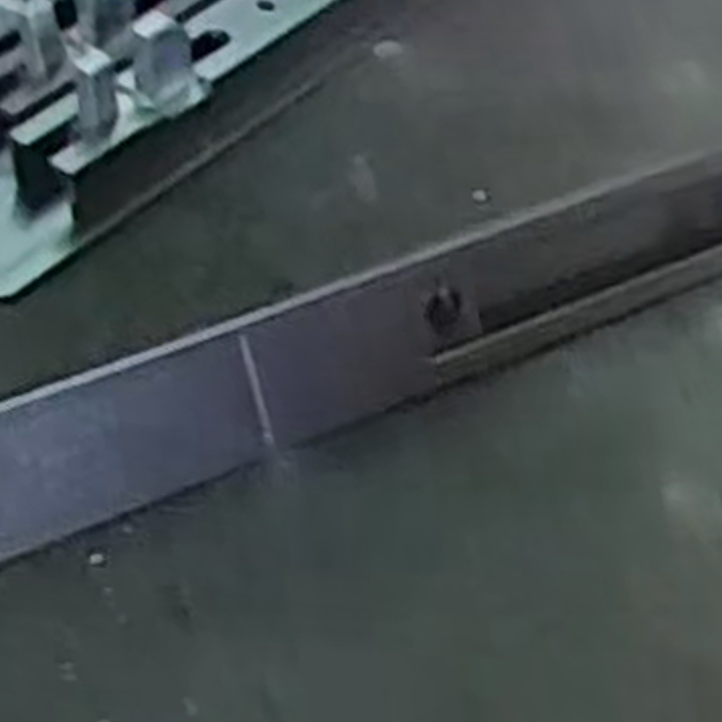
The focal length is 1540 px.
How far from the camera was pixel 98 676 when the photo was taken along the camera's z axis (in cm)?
24.6

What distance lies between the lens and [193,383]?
10.38 inches

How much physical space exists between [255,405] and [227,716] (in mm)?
57

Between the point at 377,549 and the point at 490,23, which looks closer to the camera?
the point at 377,549

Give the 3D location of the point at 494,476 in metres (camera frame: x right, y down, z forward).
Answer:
(0.024, 0.021, 0.274)

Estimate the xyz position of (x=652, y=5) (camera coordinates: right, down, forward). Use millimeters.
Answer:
(70, -86, 373)

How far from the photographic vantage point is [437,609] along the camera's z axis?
10.02 inches

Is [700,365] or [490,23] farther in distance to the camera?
[490,23]

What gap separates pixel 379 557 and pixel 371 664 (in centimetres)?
2.2

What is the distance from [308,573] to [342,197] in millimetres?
96

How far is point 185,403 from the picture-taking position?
26.4 centimetres

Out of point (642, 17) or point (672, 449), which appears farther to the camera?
point (642, 17)

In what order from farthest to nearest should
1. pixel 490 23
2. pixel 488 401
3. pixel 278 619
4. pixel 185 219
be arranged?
pixel 490 23 → pixel 185 219 → pixel 488 401 → pixel 278 619

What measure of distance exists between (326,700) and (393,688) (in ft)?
0.036

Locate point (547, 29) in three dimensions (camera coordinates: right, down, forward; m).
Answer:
(0.043, -0.077, 0.362)

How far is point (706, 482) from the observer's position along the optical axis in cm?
27.3

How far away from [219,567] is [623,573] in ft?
0.226

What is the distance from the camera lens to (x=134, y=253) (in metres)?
0.314

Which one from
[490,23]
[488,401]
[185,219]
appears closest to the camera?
[488,401]

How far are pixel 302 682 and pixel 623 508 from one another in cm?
6.6

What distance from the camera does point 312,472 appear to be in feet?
0.893

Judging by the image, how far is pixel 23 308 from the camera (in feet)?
0.994

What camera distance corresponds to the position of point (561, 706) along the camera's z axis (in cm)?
24.2
